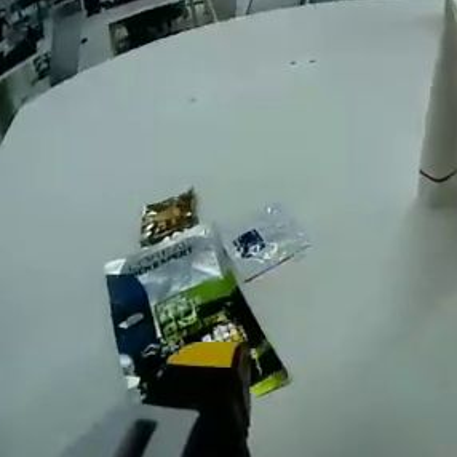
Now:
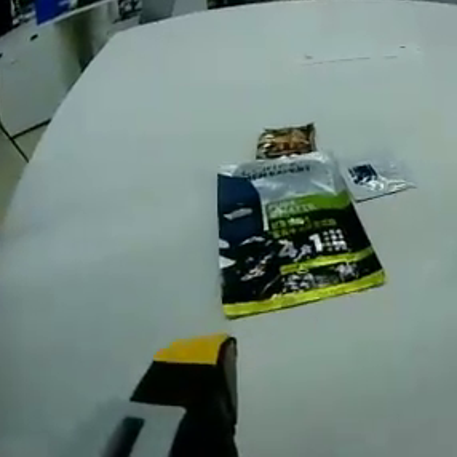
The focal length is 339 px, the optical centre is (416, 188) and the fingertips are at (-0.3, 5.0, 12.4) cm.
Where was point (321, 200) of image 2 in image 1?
[208, 289]
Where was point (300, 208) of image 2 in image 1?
[188, 304]
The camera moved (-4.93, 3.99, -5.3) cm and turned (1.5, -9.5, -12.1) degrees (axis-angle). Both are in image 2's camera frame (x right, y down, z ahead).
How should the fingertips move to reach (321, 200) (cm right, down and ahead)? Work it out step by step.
In image 1: (208, 289)
Lens distortion: too large to triangulate
Depth by eye ≈ 28.4 cm
Right of the camera ≈ -8.2 cm
Down from the camera ≈ 1.1 cm
From the fingertips = (right, down, depth) - fingertips = (-8.2, 1.1, 28.4) - (-0.3, 5.0, 12.4) = (-7.9, -3.9, 16.0) cm
Between the fingers? no
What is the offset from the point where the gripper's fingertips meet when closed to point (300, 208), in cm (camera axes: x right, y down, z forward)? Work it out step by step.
In image 1: (188, 304)
Lens distortion: too large to triangulate
Depth by eye ≈ 27.1 cm
Right of the camera ≈ -9.7 cm
Down from the camera ≈ 1.7 cm
From the fingertips = (right, down, depth) - fingertips = (-9.7, 1.7, 27.1) - (-0.3, 5.0, 12.4) = (-9.4, -3.3, 14.7) cm
Between the fingers? no
